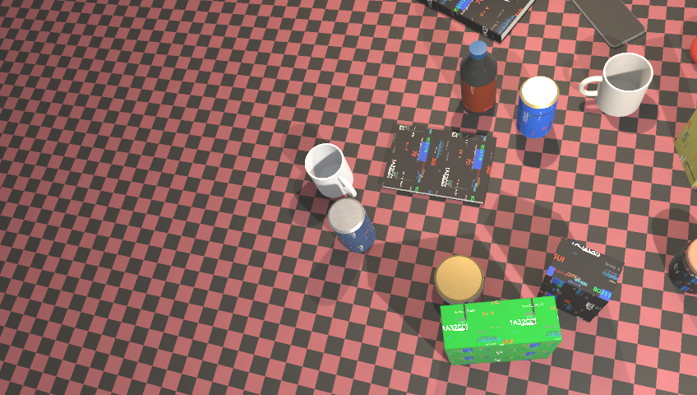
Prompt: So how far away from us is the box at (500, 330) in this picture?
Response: 32.7 inches

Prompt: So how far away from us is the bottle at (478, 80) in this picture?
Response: 42.1 inches

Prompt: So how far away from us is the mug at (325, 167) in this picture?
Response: 47.6 inches

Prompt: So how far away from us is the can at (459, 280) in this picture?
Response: 41.0 inches

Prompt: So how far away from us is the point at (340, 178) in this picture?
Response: 43.6 inches

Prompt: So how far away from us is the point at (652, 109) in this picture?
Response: 44.0 inches

